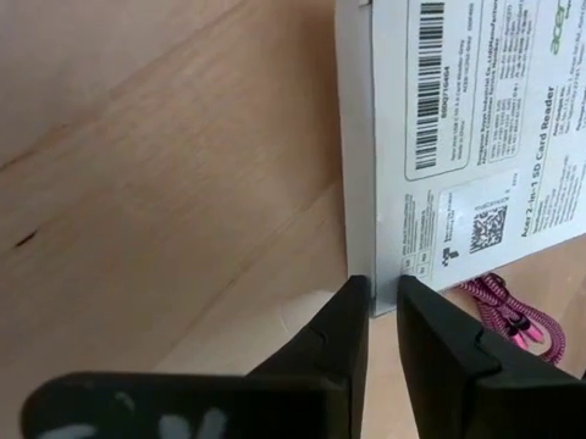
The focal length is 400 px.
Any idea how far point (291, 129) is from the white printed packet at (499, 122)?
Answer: Around 5.4cm, point to point.
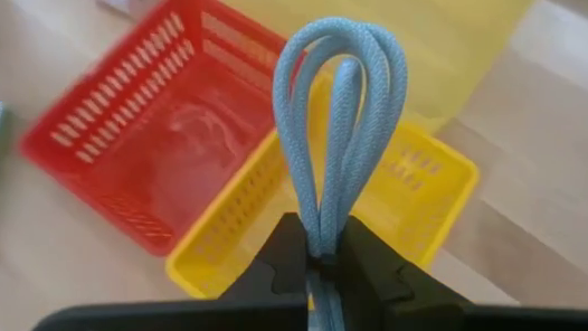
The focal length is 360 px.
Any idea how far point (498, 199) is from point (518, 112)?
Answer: Around 8.2cm, point to point.
